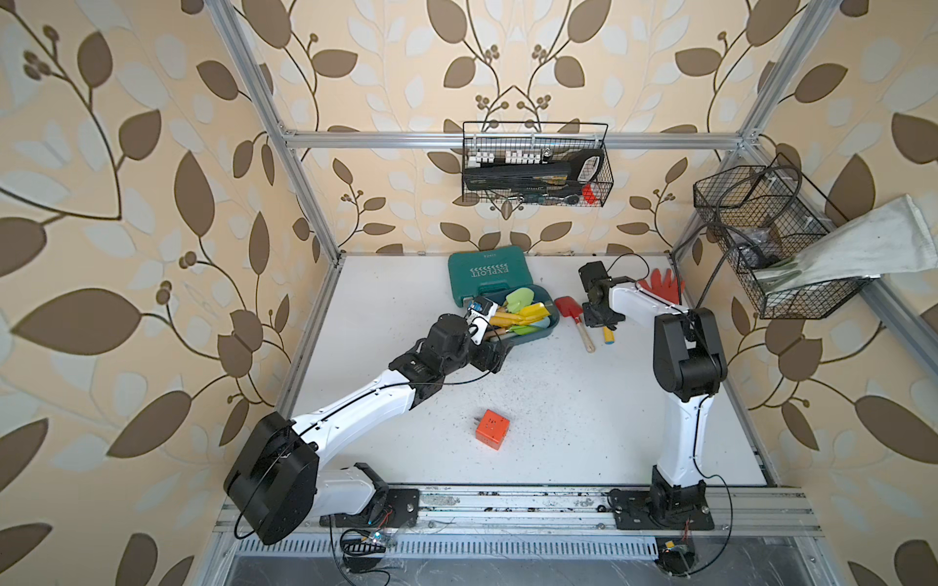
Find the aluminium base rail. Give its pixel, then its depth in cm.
(523, 509), 76.5 cm
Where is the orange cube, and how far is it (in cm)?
(492, 429), 80.8 cm
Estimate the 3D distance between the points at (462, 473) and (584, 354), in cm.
44.5
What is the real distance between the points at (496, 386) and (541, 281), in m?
0.39
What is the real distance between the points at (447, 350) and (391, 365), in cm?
9.9
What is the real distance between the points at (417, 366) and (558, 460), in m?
0.44
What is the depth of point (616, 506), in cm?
75.2
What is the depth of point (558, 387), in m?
0.93
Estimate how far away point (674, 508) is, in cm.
65.4
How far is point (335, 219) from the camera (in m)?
1.16
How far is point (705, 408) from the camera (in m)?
0.59
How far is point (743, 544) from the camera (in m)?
0.71
